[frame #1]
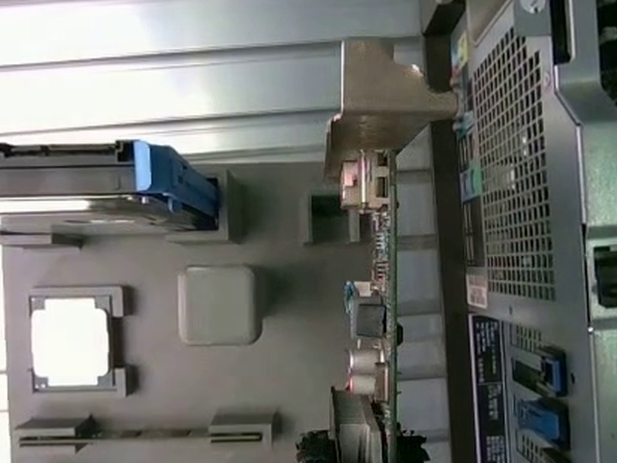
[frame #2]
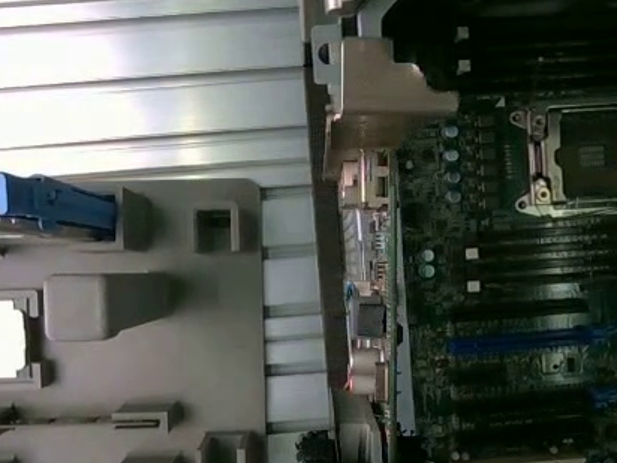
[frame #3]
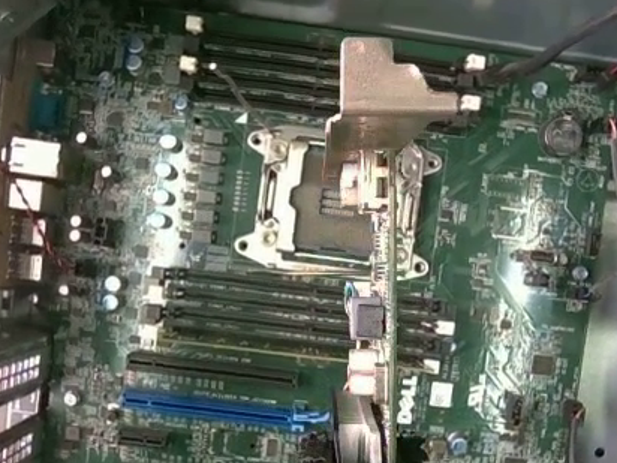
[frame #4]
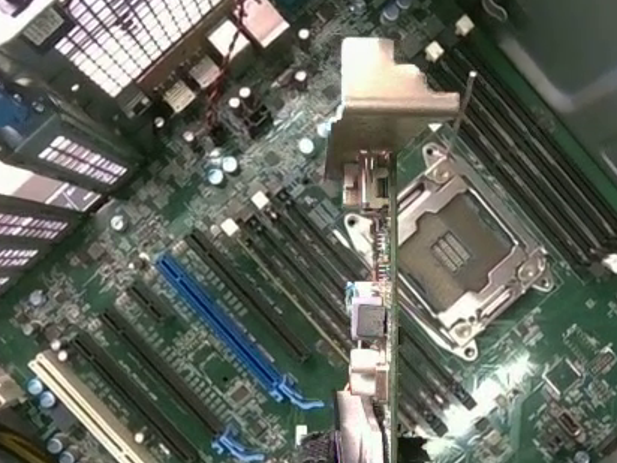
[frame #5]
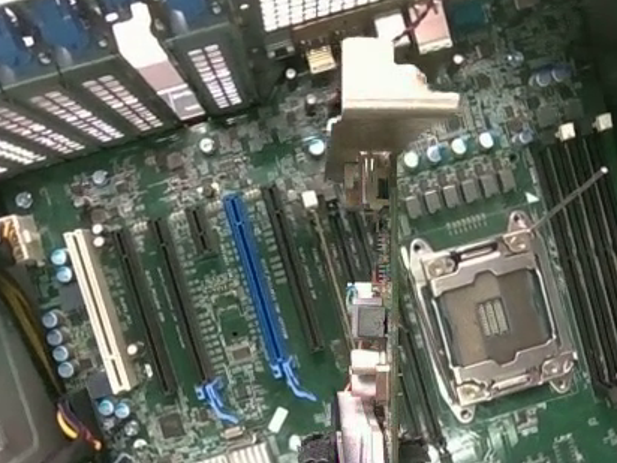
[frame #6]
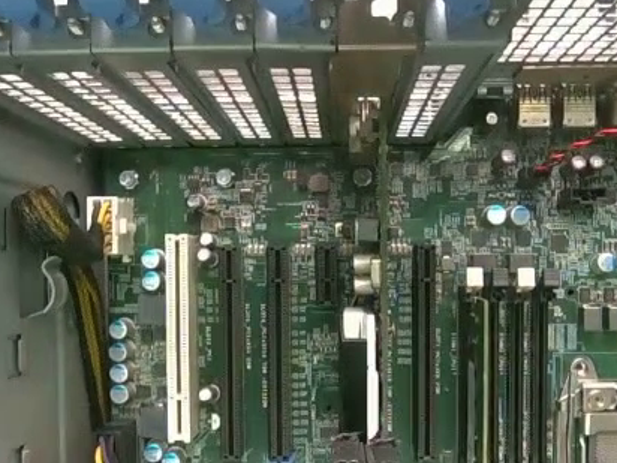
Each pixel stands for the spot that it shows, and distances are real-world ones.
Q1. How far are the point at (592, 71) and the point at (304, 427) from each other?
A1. roughly 0.181 m

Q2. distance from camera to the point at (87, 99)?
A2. roughly 0.189 m

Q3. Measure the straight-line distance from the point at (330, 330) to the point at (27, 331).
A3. roughly 0.116 m

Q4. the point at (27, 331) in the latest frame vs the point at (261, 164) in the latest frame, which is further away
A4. the point at (261, 164) in the latest frame

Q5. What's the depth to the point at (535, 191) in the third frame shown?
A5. roughly 0.315 m

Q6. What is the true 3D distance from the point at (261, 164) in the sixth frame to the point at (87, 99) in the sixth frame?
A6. roughly 0.084 m

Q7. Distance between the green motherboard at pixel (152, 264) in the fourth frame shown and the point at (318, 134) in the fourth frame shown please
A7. roughly 0.112 m

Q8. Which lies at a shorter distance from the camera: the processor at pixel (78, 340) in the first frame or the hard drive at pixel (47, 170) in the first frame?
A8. the hard drive

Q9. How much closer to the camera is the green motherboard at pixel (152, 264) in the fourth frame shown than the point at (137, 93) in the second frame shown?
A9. 0.093 m

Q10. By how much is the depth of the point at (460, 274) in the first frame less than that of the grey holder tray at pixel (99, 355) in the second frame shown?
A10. 0.056 m

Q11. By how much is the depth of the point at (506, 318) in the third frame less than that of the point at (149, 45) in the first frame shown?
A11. 0.056 m

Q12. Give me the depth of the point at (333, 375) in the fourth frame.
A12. roughly 0.310 m

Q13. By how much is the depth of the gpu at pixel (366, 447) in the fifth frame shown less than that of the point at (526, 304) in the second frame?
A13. 0.239 m

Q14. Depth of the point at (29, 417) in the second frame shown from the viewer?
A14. roughly 0.389 m

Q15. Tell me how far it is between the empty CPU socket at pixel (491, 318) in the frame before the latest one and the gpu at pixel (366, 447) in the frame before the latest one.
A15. roughly 0.194 m

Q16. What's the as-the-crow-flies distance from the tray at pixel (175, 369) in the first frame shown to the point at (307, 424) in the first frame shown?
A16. roughly 0.086 m

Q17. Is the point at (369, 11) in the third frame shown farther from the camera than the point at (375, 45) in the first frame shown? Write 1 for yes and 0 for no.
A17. 1

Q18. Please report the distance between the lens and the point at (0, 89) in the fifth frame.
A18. roughly 0.211 m

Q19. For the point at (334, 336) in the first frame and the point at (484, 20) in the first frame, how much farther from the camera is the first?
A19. roughly 0.062 m

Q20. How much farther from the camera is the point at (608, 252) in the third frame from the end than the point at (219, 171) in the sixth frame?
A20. 0.044 m

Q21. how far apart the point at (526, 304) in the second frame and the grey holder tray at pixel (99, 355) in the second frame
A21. roughly 0.284 m

